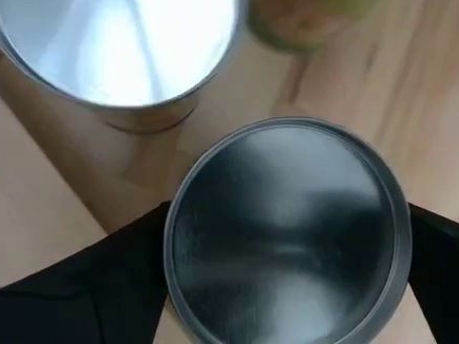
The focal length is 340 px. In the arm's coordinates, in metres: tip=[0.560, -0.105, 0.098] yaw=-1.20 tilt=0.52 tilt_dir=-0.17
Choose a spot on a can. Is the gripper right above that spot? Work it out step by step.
Can: pixel (288, 229)
Going straight down, the gripper lands at: (291, 214)
Offset right in the image ≈ -0.007 m
Offset up in the image ≈ -0.002 m
Image right, in the arm's axes = (cos(yaw), sin(yaw)) = (cos(-1.20), sin(-1.20)) = (0.362, -0.932)
Image up, in the arm's axes = (-sin(yaw), cos(yaw)) = (0.932, 0.362)
Move = offset right * image right + offset up * image up = -0.007 * (0.362, -0.932) + (-0.002) * (0.932, 0.362) = (-0.004, 0.006) m
Target = tip + move = (0.560, -0.105) + (-0.004, 0.006) = (0.556, -0.099) m
Length of the move = sqrt((-0.004)^2 + 0.006^2) = 0.007 m
Lined up (within 0.02 m)? 0.007 < 0.02, so yes
